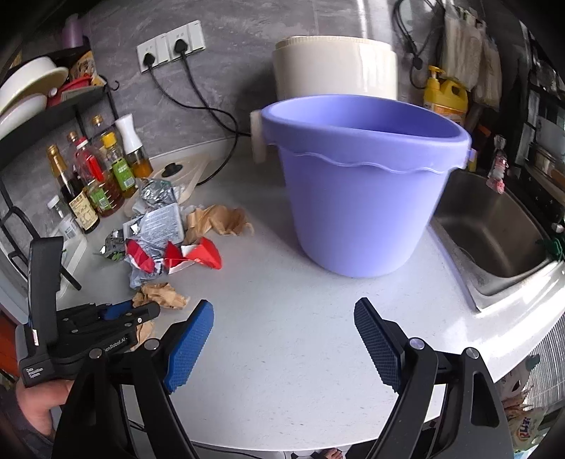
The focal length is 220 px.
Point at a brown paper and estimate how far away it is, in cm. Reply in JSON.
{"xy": [220, 219], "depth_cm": 30.9}
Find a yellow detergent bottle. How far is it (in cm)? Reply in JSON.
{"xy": [442, 101], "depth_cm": 33.7}
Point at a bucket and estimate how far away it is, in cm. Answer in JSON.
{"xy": [367, 165], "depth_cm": 11.1}
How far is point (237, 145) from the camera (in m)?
0.506
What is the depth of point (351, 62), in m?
0.209
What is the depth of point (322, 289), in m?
0.227
